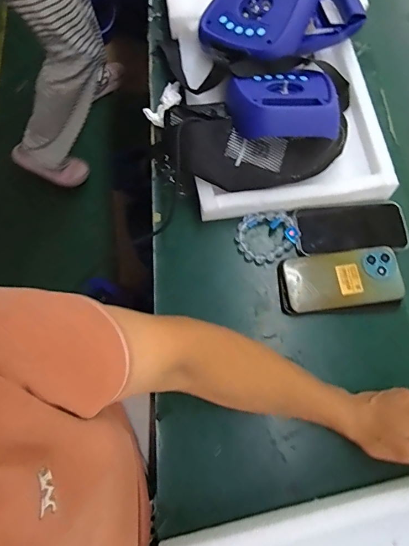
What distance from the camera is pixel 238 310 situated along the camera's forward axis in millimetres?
551

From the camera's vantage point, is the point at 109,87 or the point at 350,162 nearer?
the point at 350,162

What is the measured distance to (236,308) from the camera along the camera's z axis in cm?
55.2

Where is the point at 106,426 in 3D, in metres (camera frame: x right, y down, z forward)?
(-0.093, 0.146, 0.397)

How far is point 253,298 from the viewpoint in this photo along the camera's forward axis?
0.552 metres

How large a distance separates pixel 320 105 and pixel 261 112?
7.8 centimetres

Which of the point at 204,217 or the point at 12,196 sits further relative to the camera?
the point at 12,196

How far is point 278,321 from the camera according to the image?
0.542 meters

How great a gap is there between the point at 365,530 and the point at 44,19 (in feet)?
3.885

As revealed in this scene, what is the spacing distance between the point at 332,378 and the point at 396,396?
0.079m

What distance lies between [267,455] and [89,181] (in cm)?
113.1

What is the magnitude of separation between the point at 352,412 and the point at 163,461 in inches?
9.04

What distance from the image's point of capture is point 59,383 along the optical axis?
26.1 cm

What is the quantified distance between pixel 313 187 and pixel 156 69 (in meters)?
0.348

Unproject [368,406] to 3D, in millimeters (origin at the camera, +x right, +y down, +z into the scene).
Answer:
(192, 153, 465)

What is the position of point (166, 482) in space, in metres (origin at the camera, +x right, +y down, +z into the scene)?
(-0.044, 0.245, 0.489)

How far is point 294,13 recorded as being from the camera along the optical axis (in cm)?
54.7

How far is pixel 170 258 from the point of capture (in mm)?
564

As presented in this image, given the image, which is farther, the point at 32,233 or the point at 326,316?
the point at 32,233

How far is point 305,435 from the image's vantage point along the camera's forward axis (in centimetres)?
51.4

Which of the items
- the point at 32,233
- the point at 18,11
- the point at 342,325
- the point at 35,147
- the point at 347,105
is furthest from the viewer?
the point at 32,233

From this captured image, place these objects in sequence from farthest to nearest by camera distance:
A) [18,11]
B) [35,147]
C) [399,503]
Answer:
[35,147] → [18,11] → [399,503]

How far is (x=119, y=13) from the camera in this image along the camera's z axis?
1530 mm
